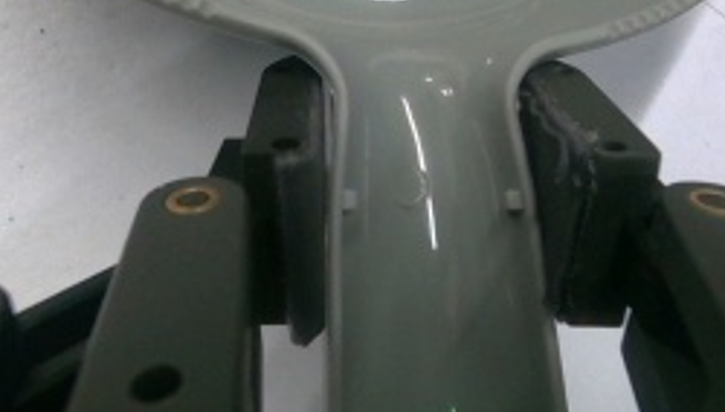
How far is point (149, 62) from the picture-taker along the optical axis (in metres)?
0.13

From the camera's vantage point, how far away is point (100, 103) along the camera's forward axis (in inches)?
5.02

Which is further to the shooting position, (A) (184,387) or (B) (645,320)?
(B) (645,320)

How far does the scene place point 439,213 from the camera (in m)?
0.09

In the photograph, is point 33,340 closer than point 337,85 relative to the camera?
Yes

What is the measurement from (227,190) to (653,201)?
0.05 meters

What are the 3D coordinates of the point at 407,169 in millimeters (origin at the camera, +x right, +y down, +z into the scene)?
(7, -6, 96)

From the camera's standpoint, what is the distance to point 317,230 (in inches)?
3.37

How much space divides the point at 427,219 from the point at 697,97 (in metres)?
0.09

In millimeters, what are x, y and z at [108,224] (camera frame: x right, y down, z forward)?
(-50, 4, 125)

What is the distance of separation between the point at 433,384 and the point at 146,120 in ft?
0.26

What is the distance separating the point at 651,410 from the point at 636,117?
0.271 ft

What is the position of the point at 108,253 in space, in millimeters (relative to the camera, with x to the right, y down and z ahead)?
(-49, 9, 124)

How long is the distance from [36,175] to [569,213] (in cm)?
10.0

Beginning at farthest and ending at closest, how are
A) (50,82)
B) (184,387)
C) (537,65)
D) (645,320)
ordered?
1. (50,82)
2. (537,65)
3. (645,320)
4. (184,387)

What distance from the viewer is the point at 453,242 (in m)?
0.09

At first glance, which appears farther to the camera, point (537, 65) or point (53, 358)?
point (537, 65)

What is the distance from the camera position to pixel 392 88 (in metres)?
0.10

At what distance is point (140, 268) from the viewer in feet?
0.22

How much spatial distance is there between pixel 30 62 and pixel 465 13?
8.8 cm

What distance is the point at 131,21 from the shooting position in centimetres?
13.1

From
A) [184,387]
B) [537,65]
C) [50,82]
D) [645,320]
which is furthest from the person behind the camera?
[50,82]

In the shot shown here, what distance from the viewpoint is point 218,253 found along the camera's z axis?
7.0 centimetres
